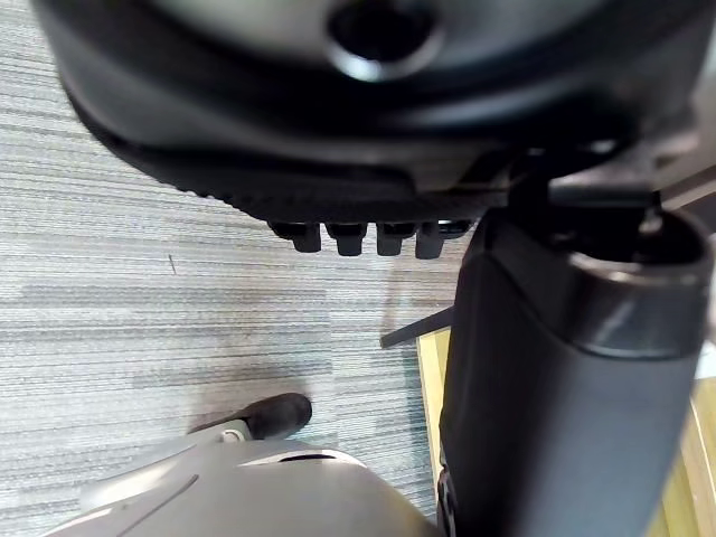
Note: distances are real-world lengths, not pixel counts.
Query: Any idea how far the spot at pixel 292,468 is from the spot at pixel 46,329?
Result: ~52.3 cm
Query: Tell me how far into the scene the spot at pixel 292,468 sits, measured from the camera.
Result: ~9.7 cm
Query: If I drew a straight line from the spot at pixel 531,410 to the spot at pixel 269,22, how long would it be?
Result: ~5.6 cm
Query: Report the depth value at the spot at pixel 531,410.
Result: ~4.5 cm
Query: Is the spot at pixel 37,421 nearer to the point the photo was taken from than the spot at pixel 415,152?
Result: no
